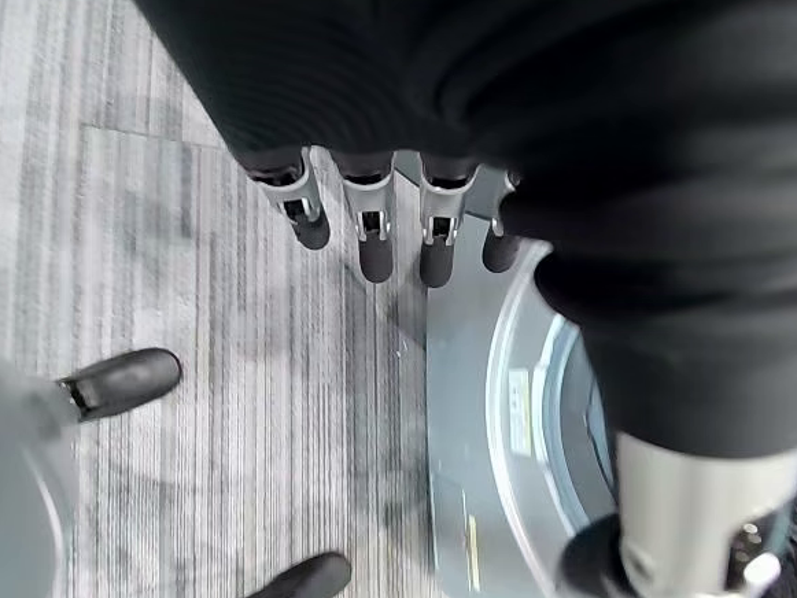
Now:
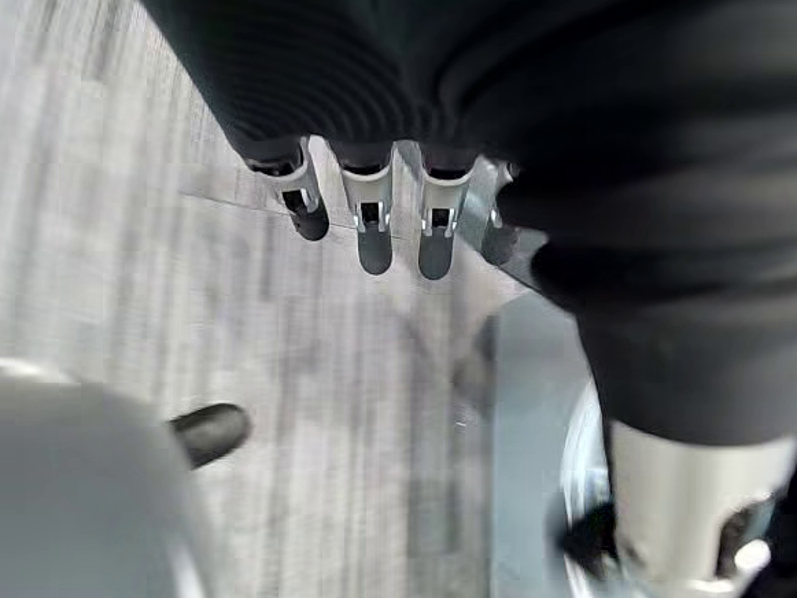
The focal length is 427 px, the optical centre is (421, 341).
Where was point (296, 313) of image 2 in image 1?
[220, 249]
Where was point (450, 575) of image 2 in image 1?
[392, 490]
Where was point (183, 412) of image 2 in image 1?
[105, 354]
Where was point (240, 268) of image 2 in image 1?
[155, 203]
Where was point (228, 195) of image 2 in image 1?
[137, 126]
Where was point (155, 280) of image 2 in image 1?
[63, 217]
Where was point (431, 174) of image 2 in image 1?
on the gripper
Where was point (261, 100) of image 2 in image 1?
on the gripper
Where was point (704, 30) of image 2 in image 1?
on the gripper
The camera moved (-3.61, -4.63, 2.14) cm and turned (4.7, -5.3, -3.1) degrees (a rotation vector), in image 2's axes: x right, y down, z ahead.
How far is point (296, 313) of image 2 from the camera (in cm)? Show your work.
In image 1: (220, 249)
Lens distortion: small
With the camera's turn undone = (220, 249) rotated by (-4.7, 5.3, 3.1) degrees = (273, 279)
Disparity in y = 279 − 313 = -34 px
Pixels from centre = 279 − 341 = -62 px
Depth = (focal length × move down − pixels from centre × move ahead) ÷ disparity = (427 × (-4.63) − (-62) × 2.14) ÷ (-34) = (-1977.01 − (-132.68)) ÷ (-34) = -1844.33 ÷ (-34) = 54.2 cm
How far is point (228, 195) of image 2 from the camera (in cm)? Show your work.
In image 1: (137, 126)
Lens distortion: small
With the camera's turn undone = (137, 126) rotated by (-4.7, 5.3, 3.1) degrees = (210, 165)
Disparity in y = 165 − 195 = -30 px
Pixels from centre = 165 − 341 = -176 px
Depth = (focal length × move down − pixels from centre × move ahead) ÷ disparity = (427 × (-4.63) − (-176) × 2.14) ÷ (-30) = (-1977.01 − (-376.64)) ÷ (-30) = -1600.37 ÷ (-30) = 53.3 cm
